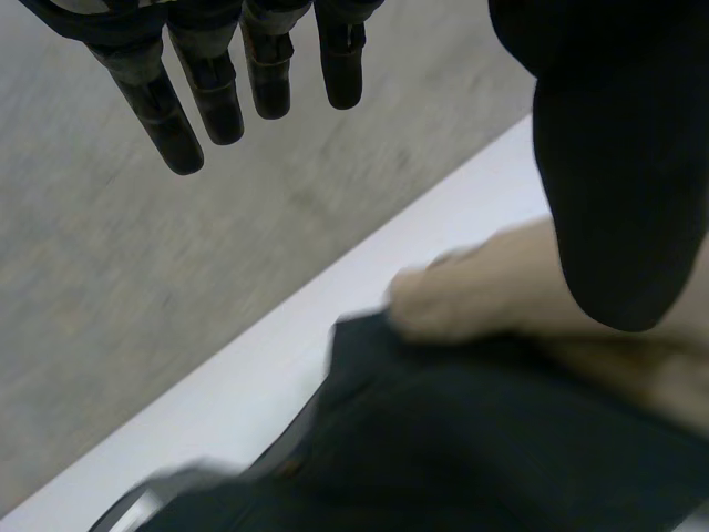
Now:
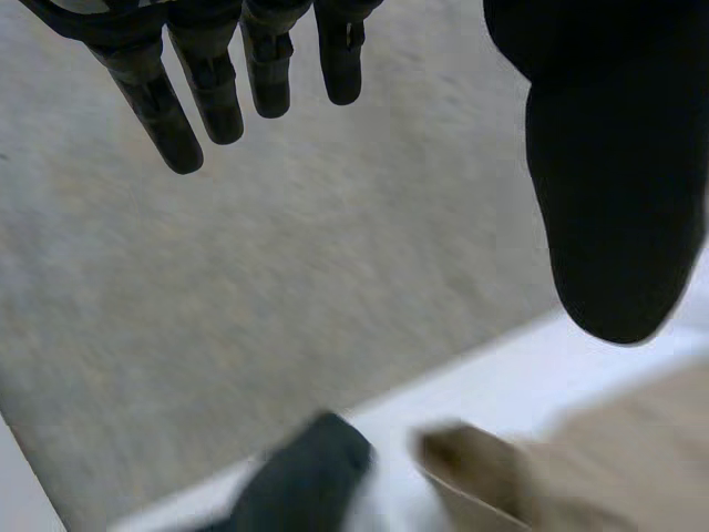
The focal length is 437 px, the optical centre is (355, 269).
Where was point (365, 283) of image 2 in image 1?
[215, 212]
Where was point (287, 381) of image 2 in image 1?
[156, 329]
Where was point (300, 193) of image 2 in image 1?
[118, 127]
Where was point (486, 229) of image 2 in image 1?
[327, 139]
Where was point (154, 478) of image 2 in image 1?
[30, 464]
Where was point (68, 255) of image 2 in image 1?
out of view
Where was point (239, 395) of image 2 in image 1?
[106, 354]
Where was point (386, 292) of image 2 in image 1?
[239, 217]
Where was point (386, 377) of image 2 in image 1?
[259, 301]
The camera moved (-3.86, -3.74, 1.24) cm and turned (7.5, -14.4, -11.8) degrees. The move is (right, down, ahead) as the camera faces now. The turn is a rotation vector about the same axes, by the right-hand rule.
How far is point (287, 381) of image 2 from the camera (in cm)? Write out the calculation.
Same point in image 1: (156, 329)
Lens distortion: small
With the camera's turn undone = (156, 329) rotated by (-7.5, 14.4, 11.8) degrees = (261, 352)
Shift in y = 352 − 381 = -29 px
Pixels from centre = 352 − 269 = 83 px
Depth = (focal length × move down − pixels from centre × move ahead) ÷ shift = (437 × (-3.74) − 83 × 1.24) ÷ (-29) = (-1634.38 − 102.92) ÷ (-29) = -1737.3 ÷ (-29) = 59.9 cm
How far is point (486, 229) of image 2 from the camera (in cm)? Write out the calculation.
Same point in image 1: (327, 139)
Lens distortion: small
With the camera's turn undone = (327, 139) rotated by (-7.5, 14.4, 11.8) degrees = (458, 205)
Shift in x = 458 − 486 = -28 px
Pixels from centre = 458 − 355 = 103 px
Depth = (focal length × move right − pixels from centre × move ahead) ÷ shift = (437 × (-3.86) − 103 × 1.24) ÷ (-28) = (-1686.82 − 127.72) ÷ (-28) = -1814.54 ÷ (-28) = 64.8 cm
